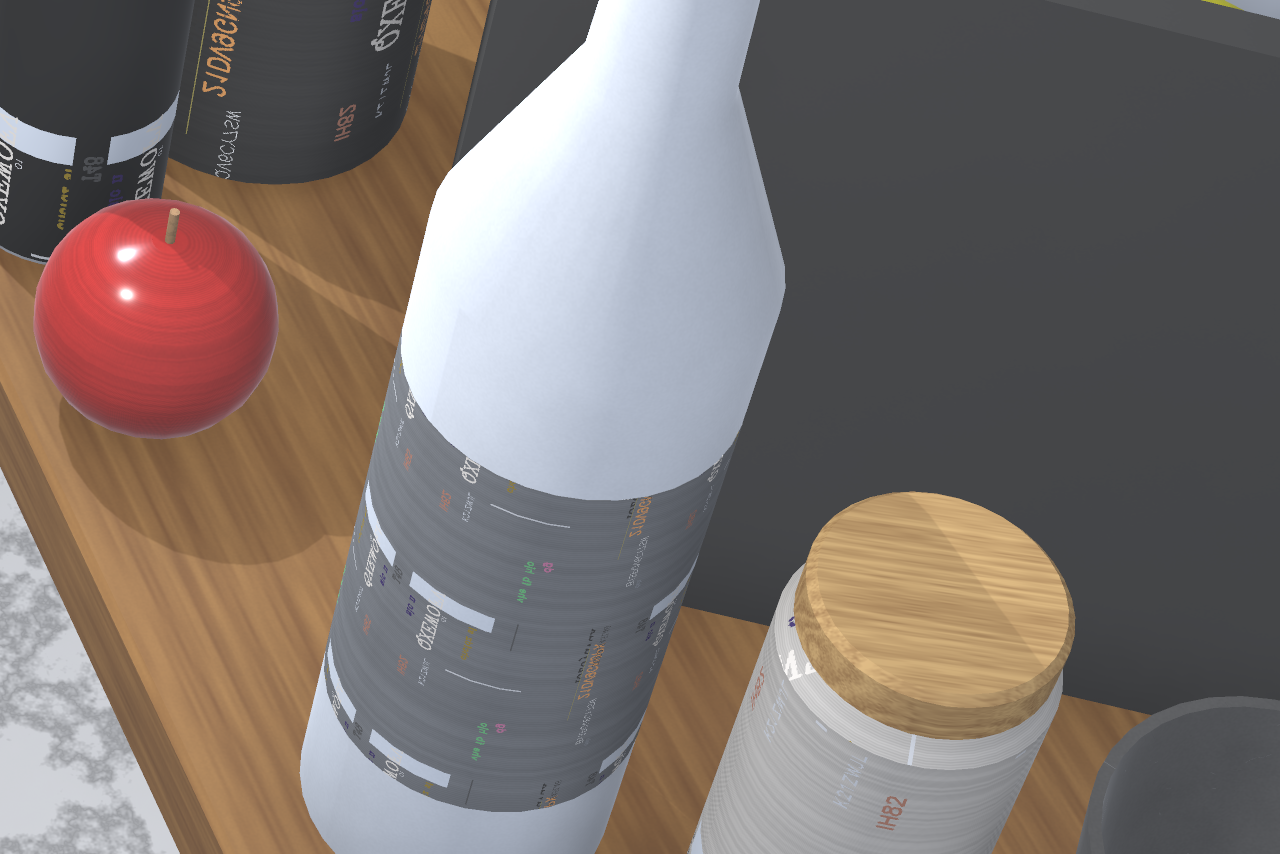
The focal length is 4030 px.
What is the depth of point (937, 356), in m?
0.953
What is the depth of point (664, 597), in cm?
88.5
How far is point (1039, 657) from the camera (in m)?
0.846
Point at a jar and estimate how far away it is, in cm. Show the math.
Pixel: (896, 688)
Edge pixels: (760, 652), (1036, 753)
Size in the image = sqrt((1036 - 760)^2 + (753 - 652)^2) = 294 px
Actual size ≈ 6.3 cm
Depth = focal length * actual size / size in the image = 4030 * 6.3 / 294 = 86.4 cm
